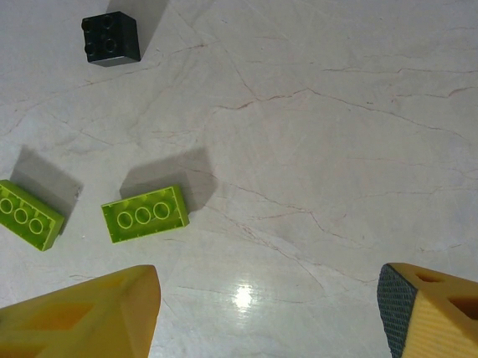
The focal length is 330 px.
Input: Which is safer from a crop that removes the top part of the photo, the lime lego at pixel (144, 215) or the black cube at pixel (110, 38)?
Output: the lime lego
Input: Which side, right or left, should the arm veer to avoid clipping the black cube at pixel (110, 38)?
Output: right
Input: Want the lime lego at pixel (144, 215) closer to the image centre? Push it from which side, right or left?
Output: left
